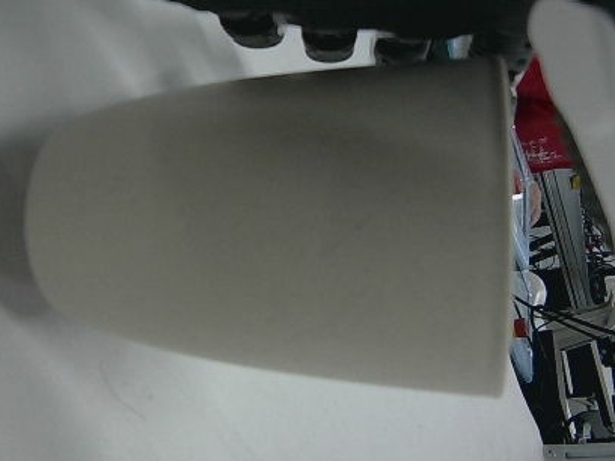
Looking through the camera, pixel <421, 324> is about eleven centimetres away.
The z-distance from the camera to pixel <103, 321> is fifteen centimetres.
The range from the camera to pixel <440, 107> is eleven centimetres.
The vector from pixel <159, 371> to pixel <115, 415> has a length of two centimetres.
Pixel <302, 290> appears at a camera distance of twelve centimetres.
The z-distance from the camera to pixel <146, 136> is fourteen centimetres.
The distance between the lens and pixel <159, 371> is twenty-two centimetres.
